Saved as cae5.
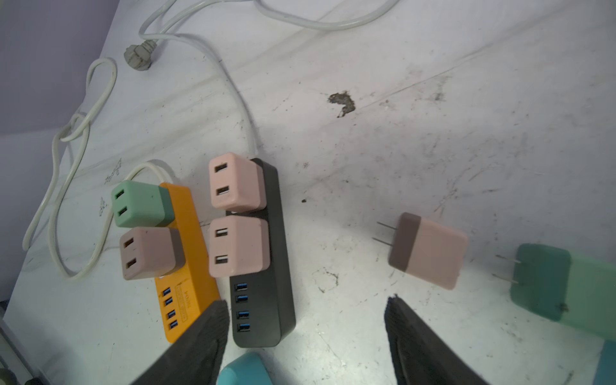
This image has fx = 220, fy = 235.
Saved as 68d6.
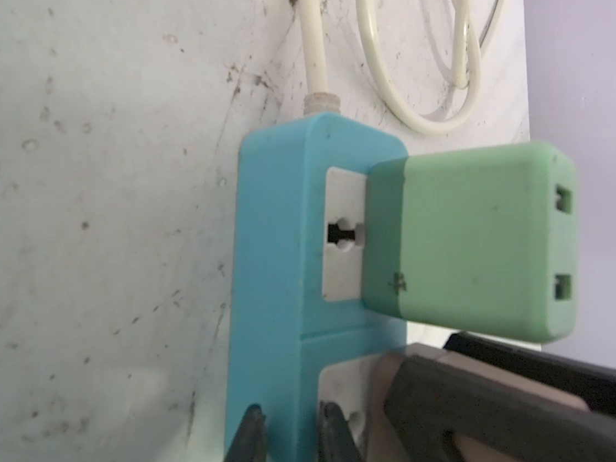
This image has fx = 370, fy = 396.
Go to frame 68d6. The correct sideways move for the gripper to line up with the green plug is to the right.
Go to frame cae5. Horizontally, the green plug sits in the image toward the left.
